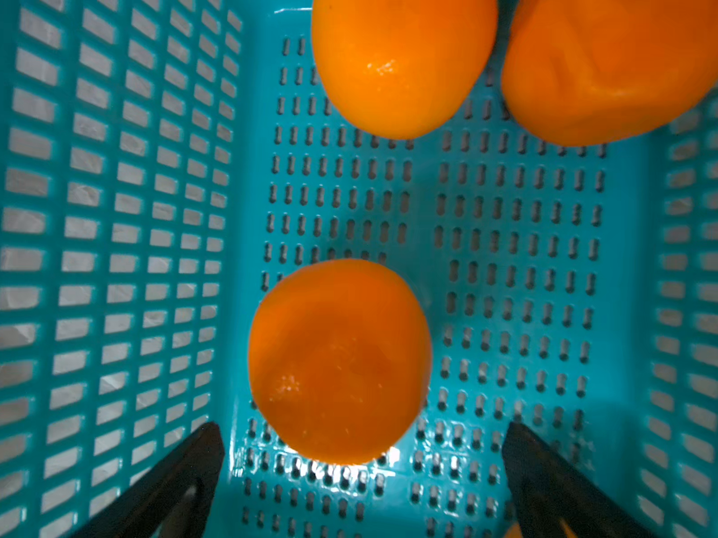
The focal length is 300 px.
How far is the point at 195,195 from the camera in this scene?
0.480 feet

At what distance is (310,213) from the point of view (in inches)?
6.38

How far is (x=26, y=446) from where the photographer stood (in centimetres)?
9.7

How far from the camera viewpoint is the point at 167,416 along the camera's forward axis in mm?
138

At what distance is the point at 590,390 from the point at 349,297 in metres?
0.13

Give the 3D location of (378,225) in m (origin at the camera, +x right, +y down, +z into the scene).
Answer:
(0.010, -0.021, 0.157)

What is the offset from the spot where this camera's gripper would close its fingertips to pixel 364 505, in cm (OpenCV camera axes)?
(0.1, 6.5, 6.2)

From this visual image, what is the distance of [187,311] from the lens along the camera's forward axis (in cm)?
14.7

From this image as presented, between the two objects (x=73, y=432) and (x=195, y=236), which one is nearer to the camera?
(x=73, y=432)

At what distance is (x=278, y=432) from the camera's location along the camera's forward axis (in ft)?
0.33

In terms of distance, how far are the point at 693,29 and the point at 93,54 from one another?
191 millimetres

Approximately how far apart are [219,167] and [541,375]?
0.607ft

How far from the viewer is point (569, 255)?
14.6 cm

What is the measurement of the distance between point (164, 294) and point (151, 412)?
4.8 cm

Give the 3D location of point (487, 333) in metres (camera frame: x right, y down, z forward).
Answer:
(0.064, 0.030, 0.150)

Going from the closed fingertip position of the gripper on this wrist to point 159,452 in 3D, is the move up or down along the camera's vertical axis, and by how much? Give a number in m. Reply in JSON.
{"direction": "down", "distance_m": 0.026}

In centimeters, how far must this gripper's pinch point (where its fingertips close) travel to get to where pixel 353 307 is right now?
3.9

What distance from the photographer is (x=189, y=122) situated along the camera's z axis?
0.13 meters

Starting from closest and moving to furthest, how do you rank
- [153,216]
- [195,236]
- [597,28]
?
[597,28] < [153,216] < [195,236]

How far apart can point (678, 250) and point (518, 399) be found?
8.8cm

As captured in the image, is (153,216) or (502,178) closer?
(153,216)

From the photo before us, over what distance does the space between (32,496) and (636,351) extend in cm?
23.5

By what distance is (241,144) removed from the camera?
0.16 metres

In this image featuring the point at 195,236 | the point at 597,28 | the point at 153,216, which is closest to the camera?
the point at 597,28

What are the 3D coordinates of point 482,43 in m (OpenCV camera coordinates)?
(0.045, -0.078, 0.111)

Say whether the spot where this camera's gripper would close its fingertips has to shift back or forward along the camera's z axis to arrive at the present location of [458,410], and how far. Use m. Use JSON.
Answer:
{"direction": "forward", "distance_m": 0.057}

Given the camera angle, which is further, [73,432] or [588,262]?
[588,262]
